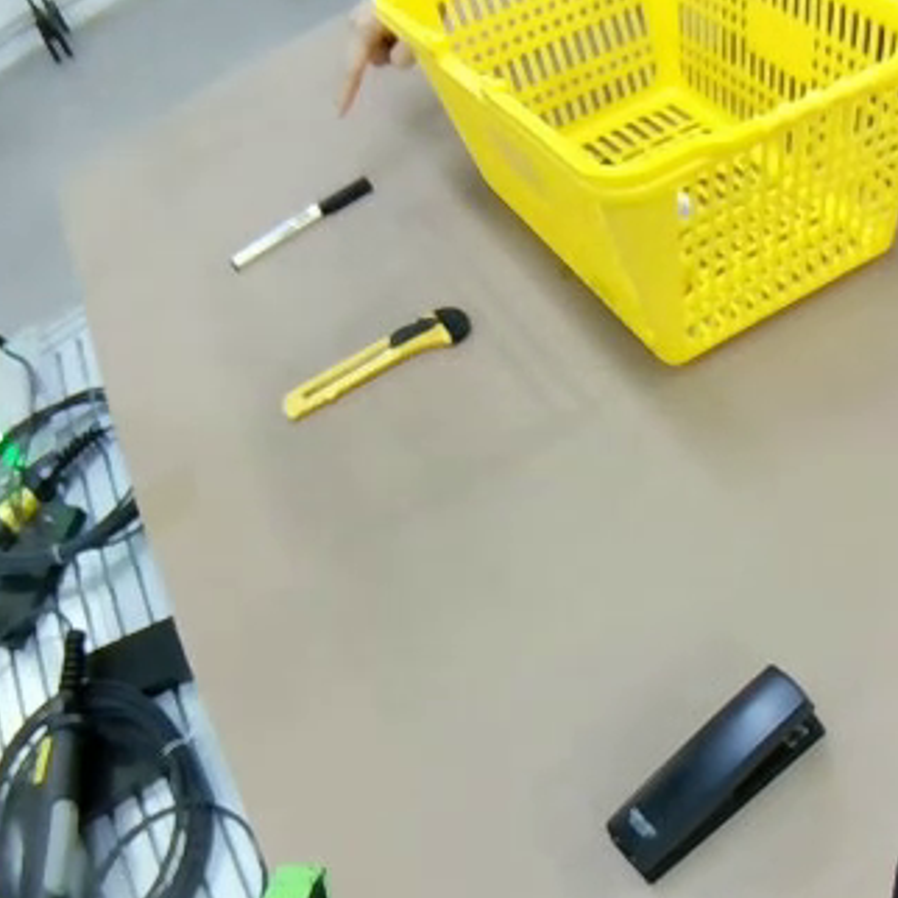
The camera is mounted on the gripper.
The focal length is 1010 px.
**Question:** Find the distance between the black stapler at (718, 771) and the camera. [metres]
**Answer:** about 0.458 m

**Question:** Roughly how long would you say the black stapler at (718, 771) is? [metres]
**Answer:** about 0.113 m

